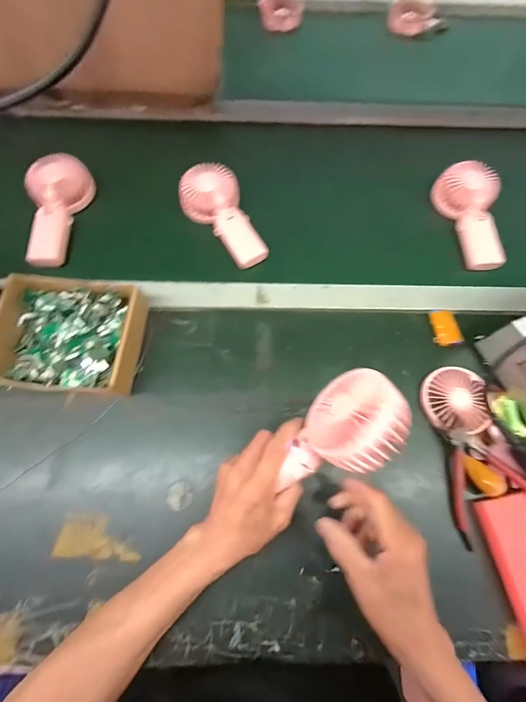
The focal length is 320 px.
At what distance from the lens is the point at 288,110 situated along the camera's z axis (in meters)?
0.664

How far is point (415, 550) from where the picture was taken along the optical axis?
274 millimetres

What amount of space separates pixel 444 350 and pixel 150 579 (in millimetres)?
452

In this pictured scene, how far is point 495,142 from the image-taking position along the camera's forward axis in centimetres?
62.8

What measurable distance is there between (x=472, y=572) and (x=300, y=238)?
0.690 meters

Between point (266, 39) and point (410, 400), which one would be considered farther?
point (266, 39)

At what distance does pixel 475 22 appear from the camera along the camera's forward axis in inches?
28.17

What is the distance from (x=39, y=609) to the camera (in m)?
0.335

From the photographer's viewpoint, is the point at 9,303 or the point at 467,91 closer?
the point at 9,303

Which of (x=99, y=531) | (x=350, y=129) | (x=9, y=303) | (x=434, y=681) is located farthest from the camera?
(x=350, y=129)

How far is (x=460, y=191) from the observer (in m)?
0.509

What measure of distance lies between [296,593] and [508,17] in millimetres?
1191

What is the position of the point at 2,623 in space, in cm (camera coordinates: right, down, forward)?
(-26.7, 27.8, 32.9)

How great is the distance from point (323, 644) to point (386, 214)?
780 millimetres

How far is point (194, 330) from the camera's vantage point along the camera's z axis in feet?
1.455

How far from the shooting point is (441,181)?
0.525m

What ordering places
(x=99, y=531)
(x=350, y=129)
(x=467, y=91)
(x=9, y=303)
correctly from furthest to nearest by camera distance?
(x=467, y=91) > (x=350, y=129) > (x=9, y=303) > (x=99, y=531)

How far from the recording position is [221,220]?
488 mm

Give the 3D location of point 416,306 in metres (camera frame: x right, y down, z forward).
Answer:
(0.219, -0.064, 0.460)

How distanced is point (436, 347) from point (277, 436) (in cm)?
28.2

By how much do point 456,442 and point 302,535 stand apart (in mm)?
216

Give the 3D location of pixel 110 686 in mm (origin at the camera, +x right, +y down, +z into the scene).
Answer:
(-131, 289, 277)

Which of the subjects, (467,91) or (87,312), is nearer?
(87,312)
